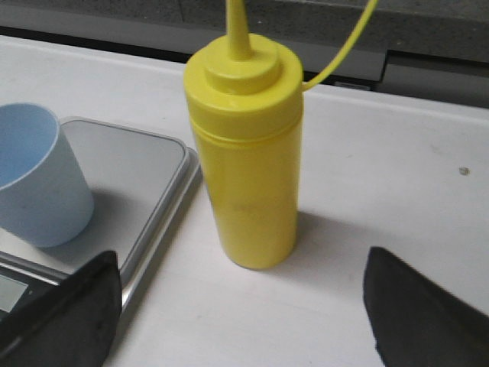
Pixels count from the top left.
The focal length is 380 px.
> In an unaltered print of this photo, which half, left or right, should you tell a friend to check for the part of the scale seen at (x=140, y=173)?
left
> If this photo were rotated 360 degrees, which side would the scale seen at (x=140, y=173) be on, right or left?
left
